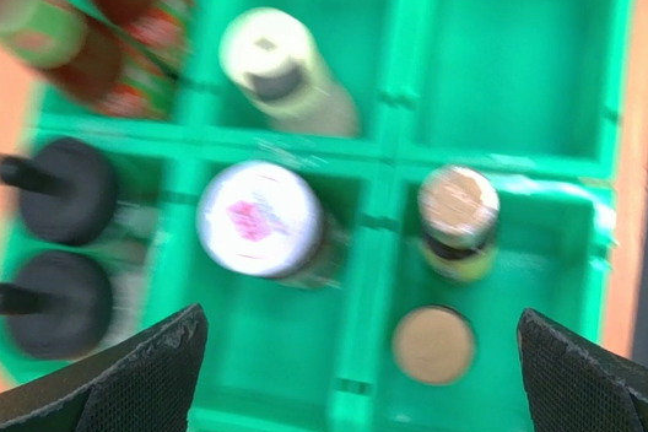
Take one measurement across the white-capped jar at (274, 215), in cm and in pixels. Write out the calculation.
Actual size ≈ 5.9 cm
Opposite edges: (259, 277), (286, 169)
Apparent size = √((286 − 259)² + (277 − 169)²) = 111 px
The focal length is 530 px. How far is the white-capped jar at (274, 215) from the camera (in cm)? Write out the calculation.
Distance = focal length × actual size ÷ apparent size = 530 × 5.9 ÷ 111 = 28.2 cm
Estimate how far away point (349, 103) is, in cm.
36.0
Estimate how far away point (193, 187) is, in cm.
31.5
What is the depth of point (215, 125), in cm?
32.1
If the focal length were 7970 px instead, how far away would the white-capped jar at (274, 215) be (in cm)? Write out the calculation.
Distance = focal length × actual size ÷ apparent size = 7970 × 5.9 ÷ 111 = 423.6 cm
